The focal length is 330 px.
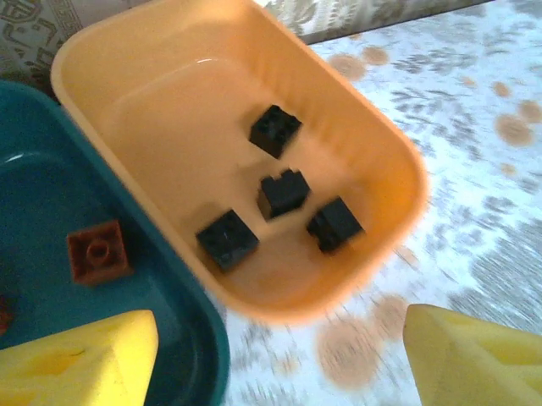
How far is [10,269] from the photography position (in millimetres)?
214

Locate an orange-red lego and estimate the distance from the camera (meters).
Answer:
(98, 250), 0.207 meters

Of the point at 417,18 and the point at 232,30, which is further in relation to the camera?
the point at 417,18

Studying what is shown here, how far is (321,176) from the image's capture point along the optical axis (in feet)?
0.903

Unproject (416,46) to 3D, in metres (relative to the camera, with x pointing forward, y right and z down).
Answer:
(0.368, 0.160, -0.177)

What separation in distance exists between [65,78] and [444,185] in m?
0.304

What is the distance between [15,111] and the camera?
8.19 inches

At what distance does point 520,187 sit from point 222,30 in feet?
1.003

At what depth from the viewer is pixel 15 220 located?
22.7 centimetres

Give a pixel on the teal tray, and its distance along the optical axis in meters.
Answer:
(42, 212), 0.232 meters

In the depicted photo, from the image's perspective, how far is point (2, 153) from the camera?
0.232 metres

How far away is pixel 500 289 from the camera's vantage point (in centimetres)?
25.9

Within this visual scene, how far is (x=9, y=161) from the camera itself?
0.780ft

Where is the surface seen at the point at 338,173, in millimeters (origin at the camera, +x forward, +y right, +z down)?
(275, 54, -25)

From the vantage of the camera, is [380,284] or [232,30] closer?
[380,284]

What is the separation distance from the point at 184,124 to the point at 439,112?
0.820ft

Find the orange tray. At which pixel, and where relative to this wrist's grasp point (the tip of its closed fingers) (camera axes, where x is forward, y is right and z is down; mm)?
(85, 43), offset (129, -130, -143)

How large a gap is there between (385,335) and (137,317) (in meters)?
0.197

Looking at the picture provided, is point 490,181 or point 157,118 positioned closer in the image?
point 157,118

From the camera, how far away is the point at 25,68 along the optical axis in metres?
0.250
